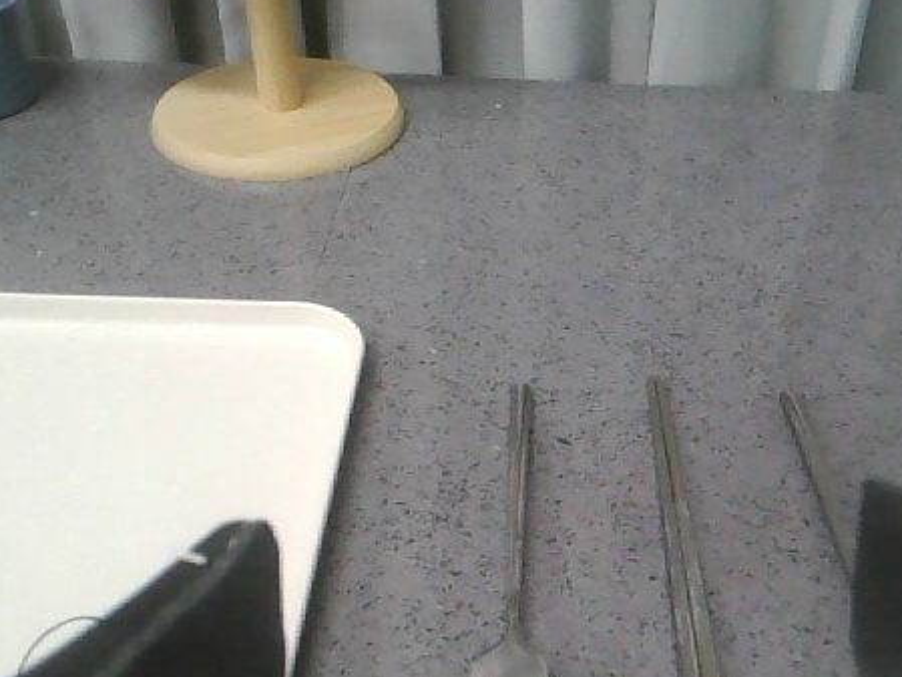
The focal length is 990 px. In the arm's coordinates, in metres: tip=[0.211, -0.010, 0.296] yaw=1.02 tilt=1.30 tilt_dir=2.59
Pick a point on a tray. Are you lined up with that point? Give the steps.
Tray: at (95, 428)
Where the gripper would land, going straight down: below the picture
Gap right in the picture ≈ -0.187 m
Gap up in the picture ≈ 0.216 m
Picture right, in the arm's axes = (cos(yaw), sin(yaw)) = (cos(1.02), sin(1.02)) = (0.523, 0.852)
Picture up, in the arm's axes = (-sin(yaw), cos(yaw)) = (-0.852, 0.523)
Move = gap right * picture right + gap up * picture up = -0.187 * (0.523, 0.852) + 0.216 * (-0.852, 0.523) = (-0.282, -0.046) m
Target = tip + move = (0.211, -0.010) + (-0.282, -0.046) = (-0.071, -0.056) m
Length of the move = sqrt((-0.282)^2 + (-0.046)^2) = 0.286 m
Lined up (within 0.02 m)? 0.286 >= 0.02, so no
